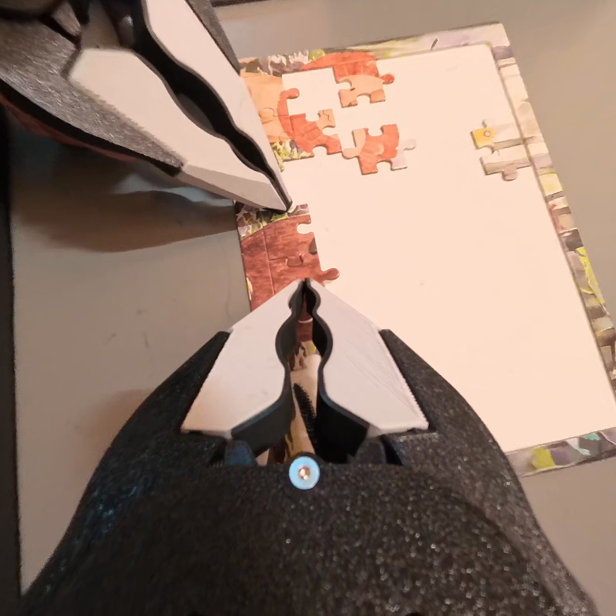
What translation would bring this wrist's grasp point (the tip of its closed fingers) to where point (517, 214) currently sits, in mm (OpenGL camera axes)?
(140, 47, -19)

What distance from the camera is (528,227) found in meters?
0.170

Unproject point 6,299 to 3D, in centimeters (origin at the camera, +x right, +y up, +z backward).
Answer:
(-18.1, 0.5, -15.5)

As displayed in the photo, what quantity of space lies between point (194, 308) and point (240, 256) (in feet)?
0.142

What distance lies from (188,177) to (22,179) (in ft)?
0.467

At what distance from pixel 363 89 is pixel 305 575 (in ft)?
0.813

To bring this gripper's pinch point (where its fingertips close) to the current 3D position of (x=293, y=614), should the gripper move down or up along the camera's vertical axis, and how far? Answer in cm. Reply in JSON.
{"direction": "down", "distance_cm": 5.8}

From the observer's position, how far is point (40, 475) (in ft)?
0.470

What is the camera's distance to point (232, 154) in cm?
12.7

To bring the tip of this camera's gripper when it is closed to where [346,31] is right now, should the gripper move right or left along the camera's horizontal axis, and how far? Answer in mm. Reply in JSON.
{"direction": "right", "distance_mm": 30}

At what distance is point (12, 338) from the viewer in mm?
154

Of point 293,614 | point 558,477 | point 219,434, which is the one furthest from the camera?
point 558,477

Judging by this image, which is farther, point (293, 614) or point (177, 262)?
point (177, 262)

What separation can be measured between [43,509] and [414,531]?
202mm

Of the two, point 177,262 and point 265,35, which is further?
point 265,35

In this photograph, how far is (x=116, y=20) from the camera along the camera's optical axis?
0.352 feet

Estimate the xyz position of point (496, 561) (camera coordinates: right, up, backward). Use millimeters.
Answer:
(30, -40, -41)

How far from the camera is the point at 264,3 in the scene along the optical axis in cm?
19.5

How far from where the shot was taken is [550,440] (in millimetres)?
150

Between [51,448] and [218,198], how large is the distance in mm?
176

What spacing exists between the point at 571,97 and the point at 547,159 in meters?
0.055

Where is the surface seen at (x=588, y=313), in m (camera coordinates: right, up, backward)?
(0.175, -0.004, -0.161)

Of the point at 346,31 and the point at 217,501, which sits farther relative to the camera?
the point at 346,31

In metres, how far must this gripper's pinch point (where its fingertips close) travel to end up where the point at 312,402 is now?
0.071

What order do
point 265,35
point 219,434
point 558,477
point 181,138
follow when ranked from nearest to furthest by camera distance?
point 219,434
point 181,138
point 558,477
point 265,35

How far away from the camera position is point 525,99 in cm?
18.4

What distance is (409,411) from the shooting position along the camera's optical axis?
0.068m
